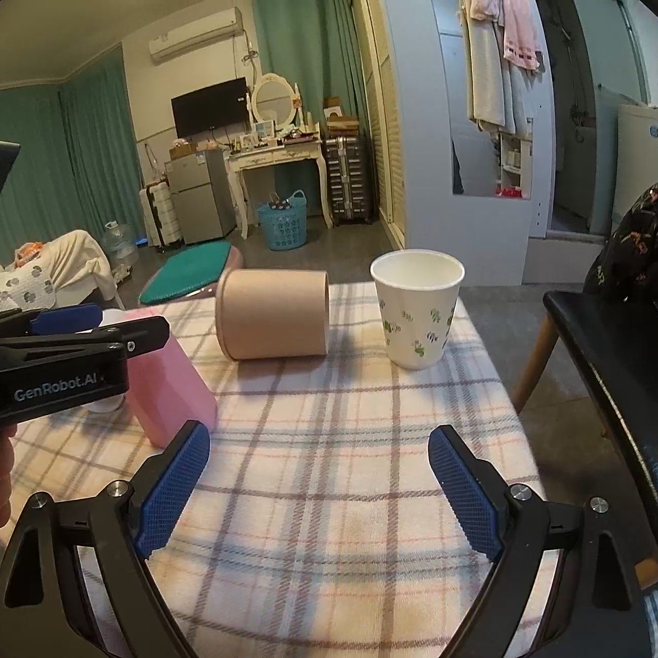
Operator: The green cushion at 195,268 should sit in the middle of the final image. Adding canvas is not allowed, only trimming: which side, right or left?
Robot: right
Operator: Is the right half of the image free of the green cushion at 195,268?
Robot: yes
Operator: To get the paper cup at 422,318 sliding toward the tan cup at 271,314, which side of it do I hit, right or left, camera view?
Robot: right
